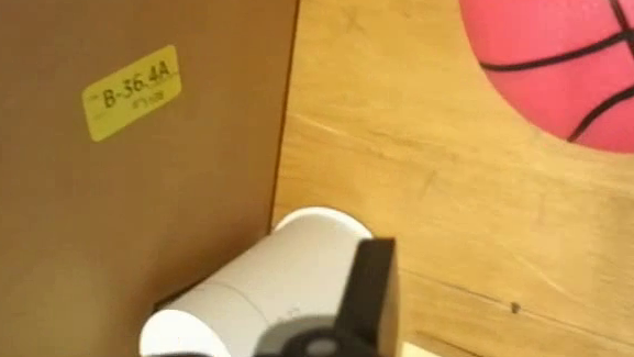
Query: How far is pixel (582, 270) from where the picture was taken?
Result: ~36.0cm.
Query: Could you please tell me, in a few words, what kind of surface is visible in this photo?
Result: A light wooden surface
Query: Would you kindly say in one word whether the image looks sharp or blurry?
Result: Blurry
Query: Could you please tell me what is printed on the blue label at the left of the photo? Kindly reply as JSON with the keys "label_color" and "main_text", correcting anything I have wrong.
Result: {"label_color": "yellow, not blue", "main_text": "B-36.4A"}
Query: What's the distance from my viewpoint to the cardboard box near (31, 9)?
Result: ~29.2cm.
